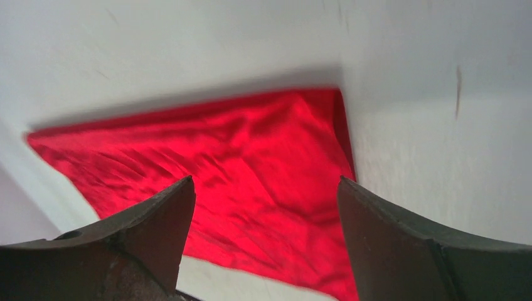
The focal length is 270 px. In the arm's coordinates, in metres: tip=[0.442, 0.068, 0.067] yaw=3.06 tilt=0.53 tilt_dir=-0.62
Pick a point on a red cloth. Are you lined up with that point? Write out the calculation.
Red cloth: pixel (259, 145)
Where the gripper would land: (298, 137)
Offset right in the image ≈ -0.031 m
Offset up in the image ≈ -0.019 m
Image right, in the arm's axes = (cos(yaw), sin(yaw)) = (cos(3.06), sin(3.06)) = (-0.997, 0.082)
Image up, in the arm's axes = (-sin(yaw), cos(yaw)) = (-0.082, -0.997)
Move = offset right × image right + offset up × image up = -0.031 × (-0.997, 0.082) + (-0.019) × (-0.082, -0.997) = (0.032, 0.016) m
New position = tip + move = (0.442, 0.068) + (0.032, 0.016) = (0.474, 0.084) m
Distance to move = √(0.032² + 0.016²) = 0.036 m
Lined up (within 0.02 m)? 0.036 ≥ 0.02, so no
